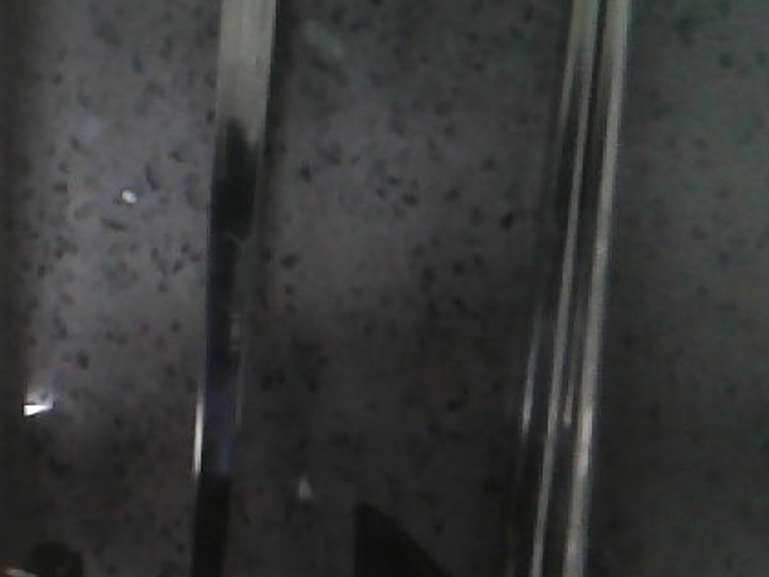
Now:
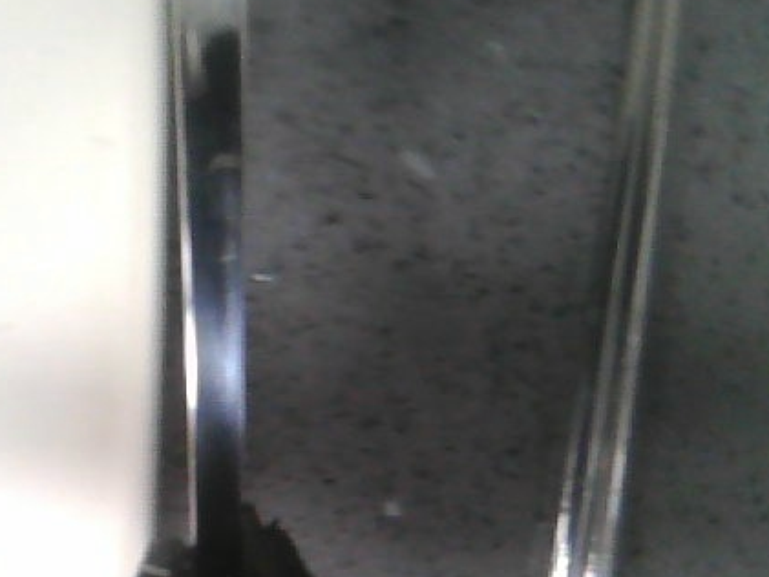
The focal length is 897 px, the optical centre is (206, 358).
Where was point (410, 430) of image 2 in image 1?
[324, 386]
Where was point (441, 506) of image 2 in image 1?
[369, 481]
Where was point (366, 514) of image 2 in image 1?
[272, 497]
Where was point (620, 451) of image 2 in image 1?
[587, 399]
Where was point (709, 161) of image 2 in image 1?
[688, 16]
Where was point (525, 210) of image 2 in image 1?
[455, 93]
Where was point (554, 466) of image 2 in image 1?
[508, 422]
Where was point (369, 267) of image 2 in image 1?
[259, 178]
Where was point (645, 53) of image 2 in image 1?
out of view
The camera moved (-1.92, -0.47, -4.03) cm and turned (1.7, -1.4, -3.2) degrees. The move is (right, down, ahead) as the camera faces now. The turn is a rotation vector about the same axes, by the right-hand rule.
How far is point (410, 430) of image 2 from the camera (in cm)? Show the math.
In image 1: (324, 386)
Lens distortion: small
With the camera's turn undone = (324, 386) rotated by (-1.7, 1.4, 3.2) degrees = (344, 420)
Disparity in x = 344 − 410 = -66 px
Pixels from centre = 344 − 206 = 138 px
Depth = (focal length × move right − pixels from centre × move ahead) / disparity = (897 × (-1.92) − 138 × (-4.03)) / (-66) = (-1722.24 − (-556.14)) / (-66) = -1166.1 / (-66) = 17.7 cm
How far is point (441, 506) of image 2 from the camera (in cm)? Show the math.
In image 1: (369, 481)
Lens distortion: small
With the camera's turn undone = (369, 481) rotated by (-1.7, 1.4, 3.2) degrees = (385, 518)
Disparity in x = 385 − 441 = -56 px
Pixels from centre = 385 − 206 = 179 px
Depth = (focal length × move right − pixels from centre × move ahead) / disparity = (897 × (-1.92) − 179 × (-4.03)) / (-56) = (-1722.24 − (-721.37)) / (-56) = -1000.87 / (-56) = 17.9 cm
